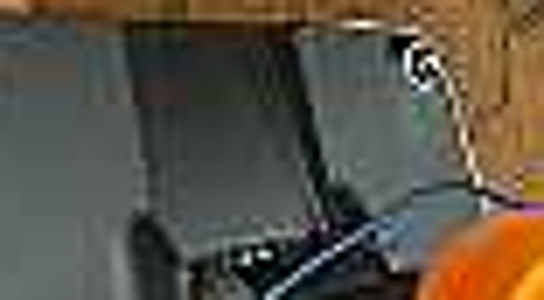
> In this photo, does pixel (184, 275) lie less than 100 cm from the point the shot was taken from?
Yes
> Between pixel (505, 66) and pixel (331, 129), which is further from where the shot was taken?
Pixel (505, 66)
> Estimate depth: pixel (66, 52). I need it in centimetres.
52.6 cm
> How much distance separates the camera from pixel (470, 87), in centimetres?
116.0 cm
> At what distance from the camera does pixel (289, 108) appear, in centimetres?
67.3 cm
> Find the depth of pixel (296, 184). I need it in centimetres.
65.3 cm
